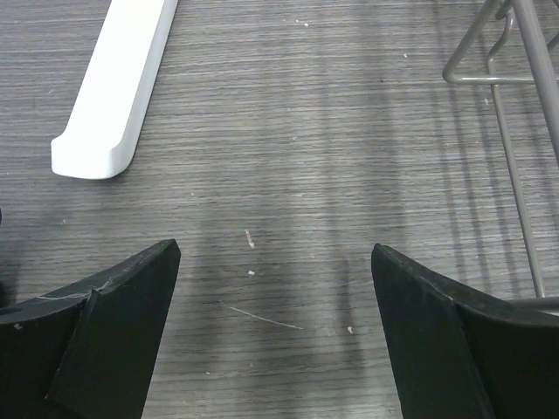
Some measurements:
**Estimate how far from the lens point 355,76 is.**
206 mm.

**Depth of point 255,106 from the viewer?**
201 mm.

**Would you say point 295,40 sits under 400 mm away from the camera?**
Yes.

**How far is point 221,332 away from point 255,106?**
126 mm.

